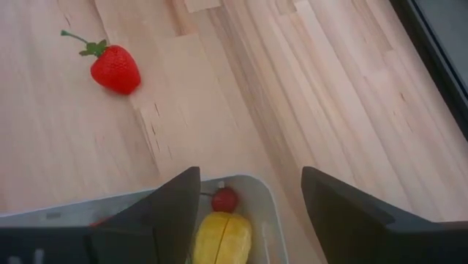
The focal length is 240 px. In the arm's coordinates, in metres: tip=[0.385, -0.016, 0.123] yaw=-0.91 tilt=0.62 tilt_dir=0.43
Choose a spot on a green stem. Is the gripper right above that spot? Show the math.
Green stem: at (63, 33)
Where the gripper would land: (222, 183)
Offset right in the image: about -0.163 m
Offset up in the image: about 0.147 m
Image right, in the arm's axes = (cos(yaw), sin(yaw)) = (cos(-0.91), sin(-0.91)) = (0.614, -0.790)
Image up, in the arm's axes = (-sin(yaw), cos(yaw)) = (0.790, 0.614)
Move = offset right * image right + offset up * image up = -0.163 * (0.614, -0.790) + 0.147 * (0.790, 0.614) = (0.016, 0.219) m
Goal = tip + move = (0.385, -0.016) + (0.016, 0.219) = (0.401, 0.203) m
Length of the move = sqrt(0.016^2 + 0.219^2) = 0.220 m
Lined up (within 0.02 m)? 0.220 >= 0.02, so no
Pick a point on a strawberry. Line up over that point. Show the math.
Strawberry: at (114, 69)
Where the gripper would land: (222, 183)
Offset right in the image: about -0.102 m
Offset up in the image: about 0.100 m
Image right, in the arm's axes = (cos(yaw), sin(yaw)) = (cos(-0.91), sin(-0.91)) = (0.614, -0.790)
Image up, in the arm's axes = (-sin(yaw), cos(yaw)) = (0.790, 0.614)
Move = offset right * image right + offset up * image up = -0.102 * (0.614, -0.790) + 0.100 * (0.790, 0.614) = (0.016, 0.142) m
Goal = tip + move = (0.385, -0.016) + (0.016, 0.142) = (0.401, 0.126) m
Length of the move = sqrt(0.016^2 + 0.142^2) = 0.143 m
Lined up before moving (within 0.02 m)? 0.143 >= 0.02, so no
